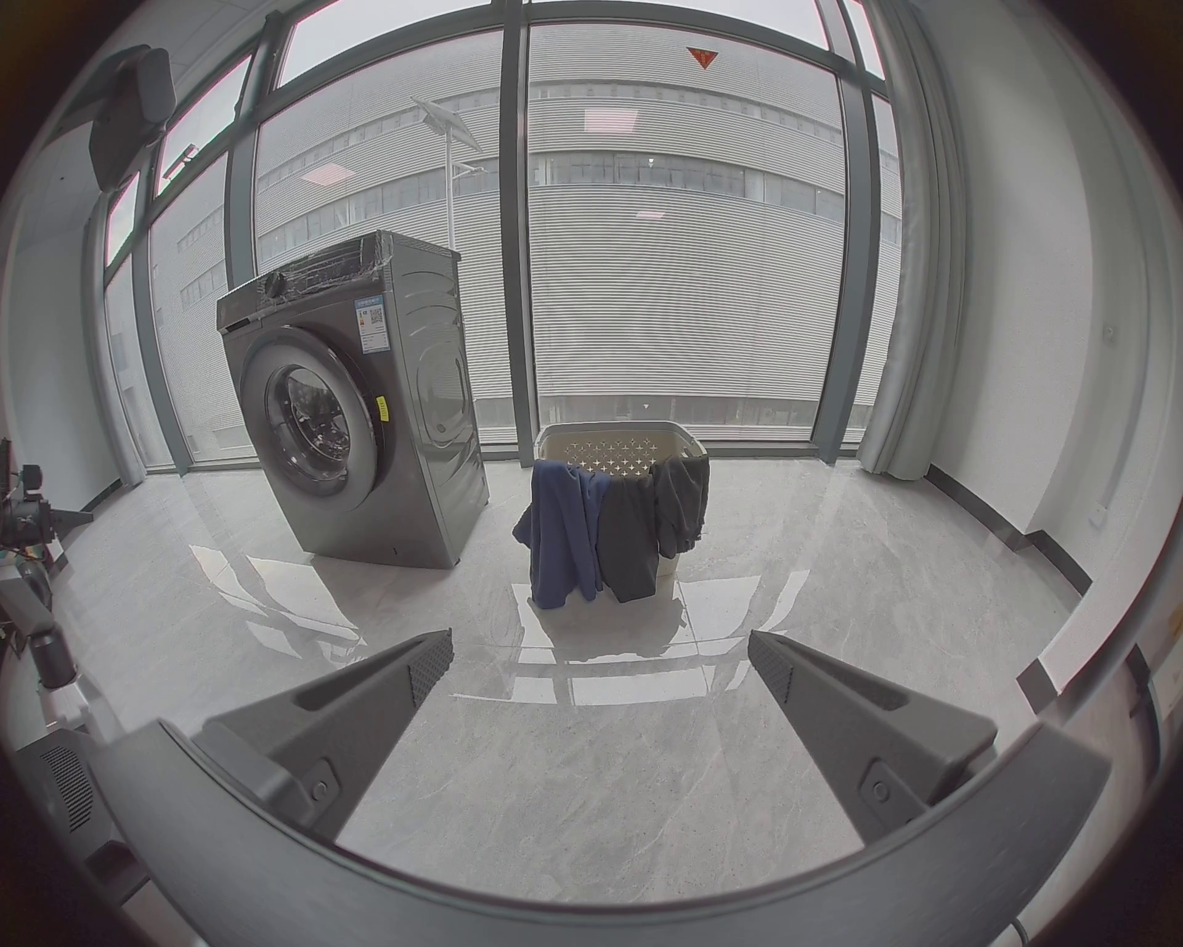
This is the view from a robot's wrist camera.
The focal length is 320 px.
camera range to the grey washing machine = 534 millimeters.
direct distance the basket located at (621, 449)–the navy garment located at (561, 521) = 332 millimeters.
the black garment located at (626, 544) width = 128 millimeters.
